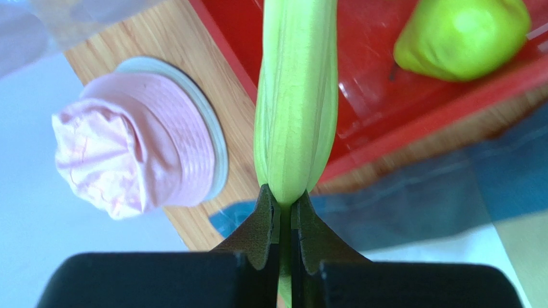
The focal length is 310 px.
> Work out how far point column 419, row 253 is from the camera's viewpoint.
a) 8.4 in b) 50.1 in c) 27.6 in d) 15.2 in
a
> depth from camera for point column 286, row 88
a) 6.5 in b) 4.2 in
b
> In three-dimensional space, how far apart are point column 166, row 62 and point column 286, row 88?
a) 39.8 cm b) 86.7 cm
a
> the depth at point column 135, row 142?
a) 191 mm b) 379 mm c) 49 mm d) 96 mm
b
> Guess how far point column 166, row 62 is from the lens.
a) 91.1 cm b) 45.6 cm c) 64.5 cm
b
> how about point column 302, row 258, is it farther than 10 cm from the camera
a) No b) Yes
a
